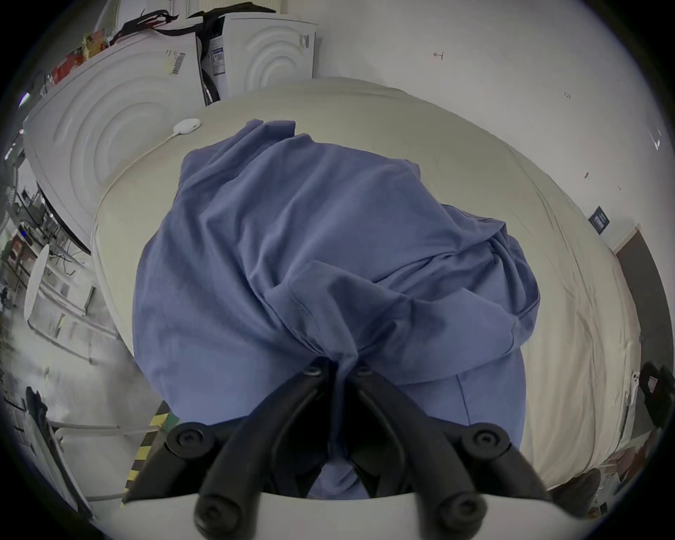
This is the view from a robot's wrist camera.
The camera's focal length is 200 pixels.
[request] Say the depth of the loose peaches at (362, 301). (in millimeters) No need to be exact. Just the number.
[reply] Not found
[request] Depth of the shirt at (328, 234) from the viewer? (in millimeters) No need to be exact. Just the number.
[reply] 136
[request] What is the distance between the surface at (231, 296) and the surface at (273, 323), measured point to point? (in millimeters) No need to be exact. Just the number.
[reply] 36
